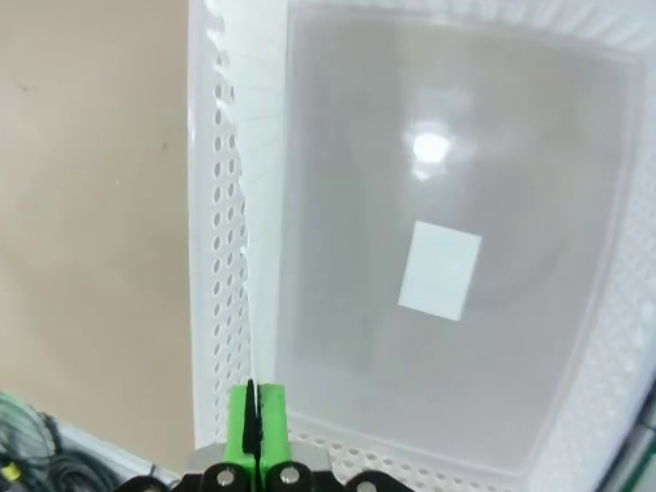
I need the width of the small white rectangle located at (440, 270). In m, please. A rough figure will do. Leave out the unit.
0.04

